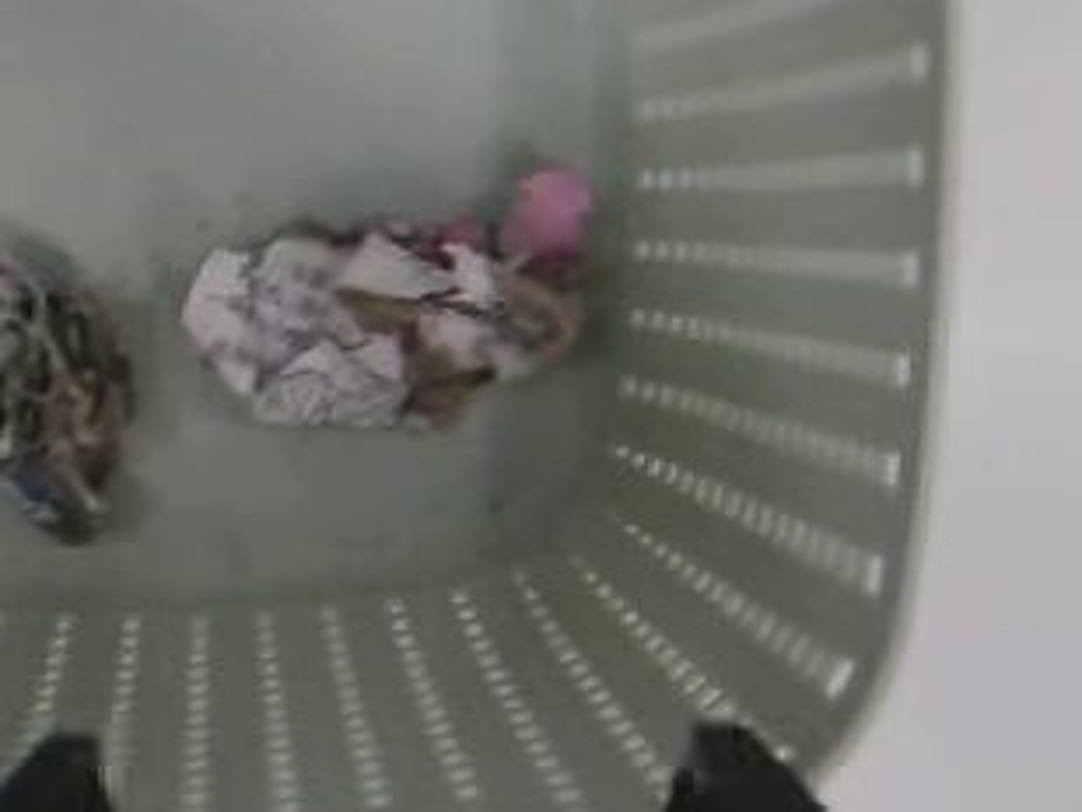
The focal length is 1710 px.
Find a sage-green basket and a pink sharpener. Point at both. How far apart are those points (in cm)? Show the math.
Sage-green basket: pixel (145, 698), depth ≈ 23.6 cm
Pink sharpener: pixel (548, 215), depth ≈ 25.3 cm
Difference in the image plane ≈ 8.9 cm
Depth difference = 25.3 - 23.6 = 1.7 cm
Straight-line distance = sqrt(difference in the image plane^2 + depth difference^2) = sqrt(8.9^2 + 1.7^2) = 9.1 cm
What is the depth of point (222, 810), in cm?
20.1
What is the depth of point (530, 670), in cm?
23.7
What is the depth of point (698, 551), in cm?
22.9
